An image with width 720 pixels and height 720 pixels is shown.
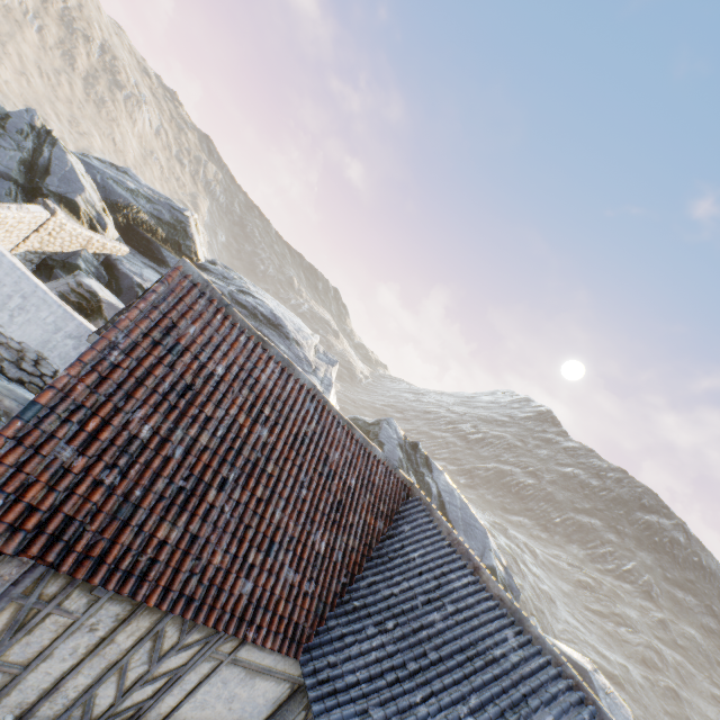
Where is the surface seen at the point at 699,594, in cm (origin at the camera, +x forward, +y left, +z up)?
(6938, -6536, -4520)

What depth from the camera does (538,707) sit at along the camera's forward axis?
5332mm

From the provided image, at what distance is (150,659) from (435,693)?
4207 millimetres

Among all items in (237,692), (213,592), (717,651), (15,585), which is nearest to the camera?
(15,585)

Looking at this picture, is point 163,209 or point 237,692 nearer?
point 237,692

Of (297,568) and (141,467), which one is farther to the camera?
(297,568)

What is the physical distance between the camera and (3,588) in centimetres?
389

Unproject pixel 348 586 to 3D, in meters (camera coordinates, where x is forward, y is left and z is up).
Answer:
(7.17, 0.24, -4.51)

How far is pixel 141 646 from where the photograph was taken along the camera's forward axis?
4.79 m

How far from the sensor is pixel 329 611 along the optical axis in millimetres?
6641

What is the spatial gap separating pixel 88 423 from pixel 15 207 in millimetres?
10845

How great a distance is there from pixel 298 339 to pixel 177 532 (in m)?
21.0

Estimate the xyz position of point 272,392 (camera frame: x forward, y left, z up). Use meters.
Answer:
(6.87, 1.66, -0.61)

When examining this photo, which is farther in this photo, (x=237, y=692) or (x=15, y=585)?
(x=237, y=692)

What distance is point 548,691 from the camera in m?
5.53

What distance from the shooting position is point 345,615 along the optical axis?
260 inches

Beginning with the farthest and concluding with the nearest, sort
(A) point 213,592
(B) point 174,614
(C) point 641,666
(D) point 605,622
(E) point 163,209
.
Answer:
(D) point 605,622
(C) point 641,666
(E) point 163,209
(A) point 213,592
(B) point 174,614

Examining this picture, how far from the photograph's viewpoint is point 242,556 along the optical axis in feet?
18.4

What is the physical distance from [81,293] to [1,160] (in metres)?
7.12

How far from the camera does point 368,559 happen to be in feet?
25.5

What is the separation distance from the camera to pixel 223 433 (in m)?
5.88

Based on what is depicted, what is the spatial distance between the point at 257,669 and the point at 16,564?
3.96 m

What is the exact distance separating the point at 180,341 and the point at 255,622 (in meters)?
4.44
